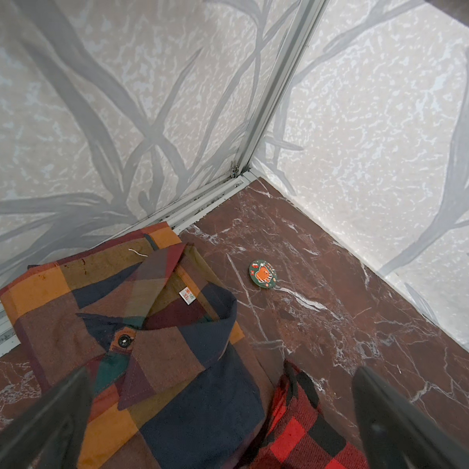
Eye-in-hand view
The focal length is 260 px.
[request] Before grasping the folded plaid shirt at [173, 353], does the gripper need to go left?
(A) Yes
(B) No
[reply] A
[request] How far forward of the tool tip is the folded plaid shirt at [173, 353], along the tool axis?
(A) 4.9 cm
(B) 7.9 cm
(C) 12.8 cm
(D) 20.7 cm
[reply] C
